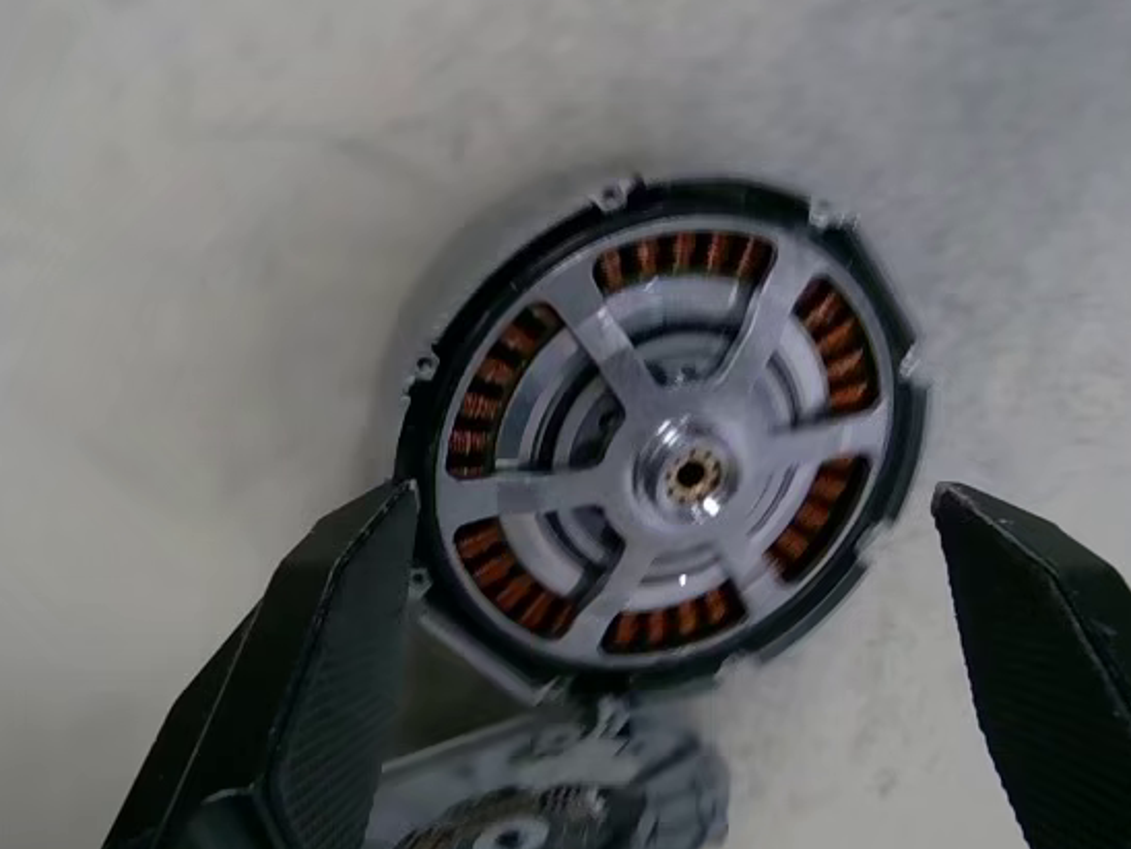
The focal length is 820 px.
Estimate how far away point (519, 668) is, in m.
0.13
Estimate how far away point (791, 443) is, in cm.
12.9
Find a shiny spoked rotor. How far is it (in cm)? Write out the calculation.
Pixel: (667, 438)
Opposite edges: (430, 462), (906, 394)
Apparent span = √((906 - 430)² + (462 - 394)²) = 481 px
Real span ≈ 7.7 cm
Depth = focal length × real span / apparent span = 820 × 7.7 / 481 = 13.1 cm
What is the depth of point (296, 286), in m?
0.13
